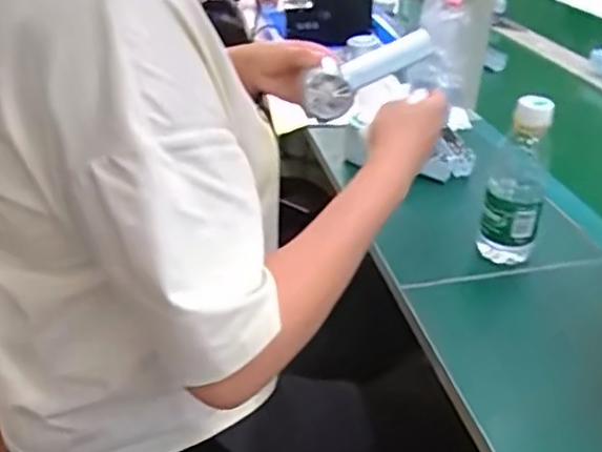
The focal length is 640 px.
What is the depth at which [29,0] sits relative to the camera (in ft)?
1.498

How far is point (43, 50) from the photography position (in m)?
0.547

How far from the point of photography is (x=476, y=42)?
1.074 meters

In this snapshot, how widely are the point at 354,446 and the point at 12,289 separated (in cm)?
39.6

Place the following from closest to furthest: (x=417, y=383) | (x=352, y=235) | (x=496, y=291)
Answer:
(x=352, y=235), (x=496, y=291), (x=417, y=383)

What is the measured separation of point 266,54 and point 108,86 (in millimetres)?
244

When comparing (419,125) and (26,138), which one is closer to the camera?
(419,125)

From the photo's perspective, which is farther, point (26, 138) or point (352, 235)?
point (26, 138)

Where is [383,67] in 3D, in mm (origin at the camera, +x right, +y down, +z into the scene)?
(93, -176, 713)

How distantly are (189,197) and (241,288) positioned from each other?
74mm

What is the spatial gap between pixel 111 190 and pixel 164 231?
4.3cm

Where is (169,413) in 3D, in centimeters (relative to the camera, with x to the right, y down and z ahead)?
(-12.3, 17.6, 60.0)

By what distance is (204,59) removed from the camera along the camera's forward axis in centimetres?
55.1

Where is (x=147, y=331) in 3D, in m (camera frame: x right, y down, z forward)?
(-0.122, 0.084, 0.508)

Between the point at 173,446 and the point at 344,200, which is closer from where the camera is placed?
the point at 344,200

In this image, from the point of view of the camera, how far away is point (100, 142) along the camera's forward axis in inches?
17.38

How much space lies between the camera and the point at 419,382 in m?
0.749

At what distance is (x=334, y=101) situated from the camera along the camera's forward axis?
72.8 centimetres

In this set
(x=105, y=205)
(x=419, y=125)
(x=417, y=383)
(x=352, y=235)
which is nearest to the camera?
(x=105, y=205)

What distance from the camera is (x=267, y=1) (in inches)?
73.35

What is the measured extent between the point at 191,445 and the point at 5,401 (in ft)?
0.591

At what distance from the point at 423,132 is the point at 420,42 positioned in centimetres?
15.4

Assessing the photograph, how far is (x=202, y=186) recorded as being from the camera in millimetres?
440
